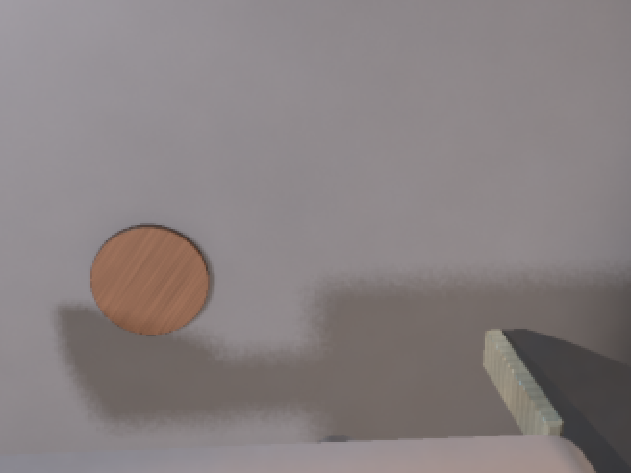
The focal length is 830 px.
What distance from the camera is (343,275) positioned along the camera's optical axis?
0.172 m

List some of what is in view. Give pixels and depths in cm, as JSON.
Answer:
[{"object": "coin", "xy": [149, 279], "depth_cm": 16.6}, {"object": "tray", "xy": [226, 93], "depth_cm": 15.7}]

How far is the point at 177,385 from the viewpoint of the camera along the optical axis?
0.580ft

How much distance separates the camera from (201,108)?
157 millimetres

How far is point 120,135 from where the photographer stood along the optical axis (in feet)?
0.516

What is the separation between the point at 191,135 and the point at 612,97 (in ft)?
0.267

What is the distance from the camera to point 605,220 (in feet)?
0.568

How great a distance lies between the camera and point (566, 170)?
169 millimetres

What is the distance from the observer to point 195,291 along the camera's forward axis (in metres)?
0.168

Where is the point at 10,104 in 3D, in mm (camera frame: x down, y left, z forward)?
(-24, 57, 153)

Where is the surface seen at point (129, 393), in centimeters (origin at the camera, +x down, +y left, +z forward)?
(3.4, 4.0, 17.6)

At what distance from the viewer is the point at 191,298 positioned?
0.168 metres
